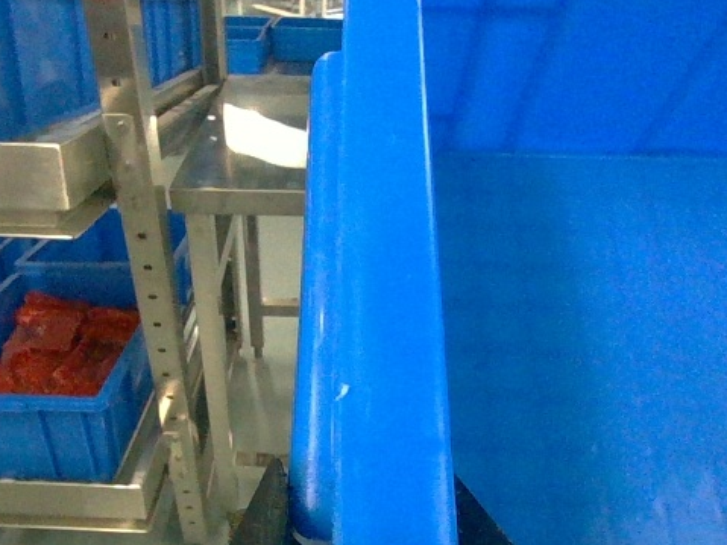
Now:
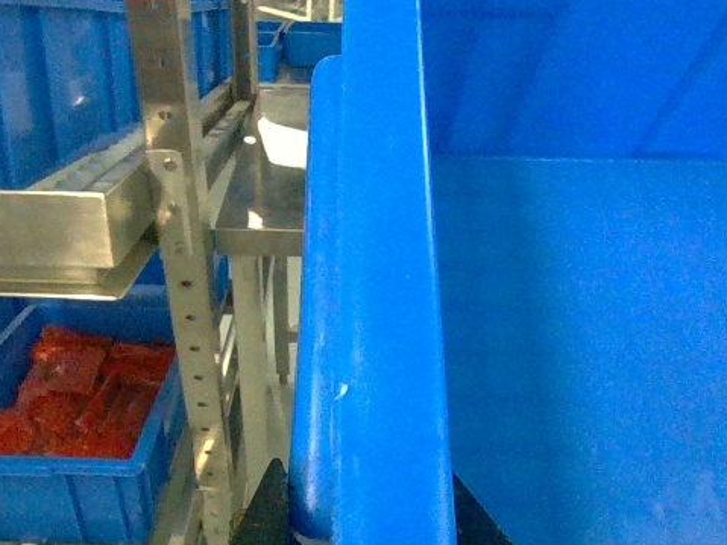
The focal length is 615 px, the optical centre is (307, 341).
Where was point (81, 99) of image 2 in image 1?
[50, 75]
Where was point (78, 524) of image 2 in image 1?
[51, 459]
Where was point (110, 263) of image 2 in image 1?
[66, 206]
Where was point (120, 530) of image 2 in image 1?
[88, 464]
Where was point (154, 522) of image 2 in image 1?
[120, 458]
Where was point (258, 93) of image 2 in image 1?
[227, 78]
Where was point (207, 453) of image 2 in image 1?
[169, 397]
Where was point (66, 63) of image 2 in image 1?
[33, 39]
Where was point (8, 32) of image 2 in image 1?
out of view
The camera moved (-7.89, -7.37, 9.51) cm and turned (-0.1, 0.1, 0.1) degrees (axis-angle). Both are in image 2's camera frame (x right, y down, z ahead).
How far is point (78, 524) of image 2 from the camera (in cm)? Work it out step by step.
Match in image 1: (51, 459)
Lens distortion: small
Corrected for the turn = (51, 459) rotated by (0.1, -0.1, -0.1) degrees = (50, 458)
Disparity in y = 458 - 524 = -66 px
Pixels from centre = 458 - 341 = 117 px
Depth = (focal length * move down - pixels from centre * move ahead) / disparity = (615 * (-7.37) - 117 * 9.51) / (-66) = (-4532.55 - 1112.67) / (-66) = -5645.22 / (-66) = 85.5 cm
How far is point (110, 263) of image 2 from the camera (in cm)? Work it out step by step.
Match in image 1: (66, 206)
Lens distortion: small
Corrected for the turn = (66, 206) rotated by (0.1, -0.1, -0.1) degrees = (64, 205)
Disparity in y = 205 - 263 = -58 px
Pixels from centre = 205 - 341 = -136 px
Depth = (focal length * move down - pixels from centre * move ahead) / disparity = (615 * (-7.37) - (-136) * 9.51) / (-58) = (-4532.55 - (-1293.36)) / (-58) = -3239.19 / (-58) = 55.8 cm
